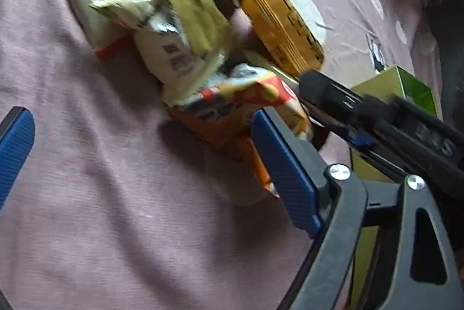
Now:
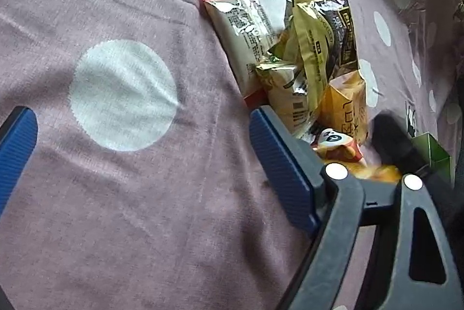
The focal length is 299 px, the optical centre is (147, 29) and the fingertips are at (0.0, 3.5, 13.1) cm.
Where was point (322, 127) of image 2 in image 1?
[233, 64]
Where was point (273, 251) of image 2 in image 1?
[172, 253]
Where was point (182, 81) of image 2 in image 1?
out of view
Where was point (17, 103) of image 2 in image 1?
out of view
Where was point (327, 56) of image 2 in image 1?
out of view
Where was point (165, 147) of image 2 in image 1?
out of view
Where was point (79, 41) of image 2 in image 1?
out of view
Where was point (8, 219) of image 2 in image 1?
out of view
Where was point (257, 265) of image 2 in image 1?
[150, 273]
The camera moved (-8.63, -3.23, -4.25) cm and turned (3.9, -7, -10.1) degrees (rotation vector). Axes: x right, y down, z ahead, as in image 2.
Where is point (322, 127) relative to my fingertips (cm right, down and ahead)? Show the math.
In image 1: (233, 64)
Lens distortion: too large to triangulate
Estimated depth ≈ 22.3 cm
Right of the camera ≈ 15.6 cm
Down from the camera ≈ 8.8 cm
Offset = (right, down, depth) − fingertips = (15.6, 8.8, 22.3) − (0.0, 3.5, 13.1) = (15.6, 5.3, 9.2) cm
If I closed now, would that point be between the fingertips? no
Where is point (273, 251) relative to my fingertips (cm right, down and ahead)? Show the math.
In image 1: (172, 253)
Lens distortion: too large to triangulate
Estimated depth ≈ 16.1 cm
Right of the camera ≈ 9.4 cm
Down from the camera ≈ 16.4 cm
Offset = (right, down, depth) − fingertips = (9.4, 16.4, 16.1) − (0.0, 3.5, 13.1) = (9.4, 12.9, 3.0) cm
If I closed now, would that point be between the fingertips? no
